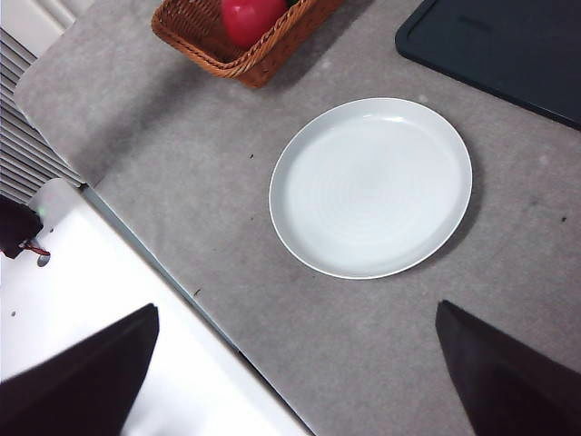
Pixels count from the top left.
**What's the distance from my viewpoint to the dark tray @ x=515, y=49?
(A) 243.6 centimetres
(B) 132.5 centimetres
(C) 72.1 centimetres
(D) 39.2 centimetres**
D

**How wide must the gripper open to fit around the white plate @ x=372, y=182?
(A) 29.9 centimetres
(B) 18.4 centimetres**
B

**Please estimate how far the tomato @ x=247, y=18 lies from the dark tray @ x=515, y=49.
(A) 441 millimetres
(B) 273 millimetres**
B

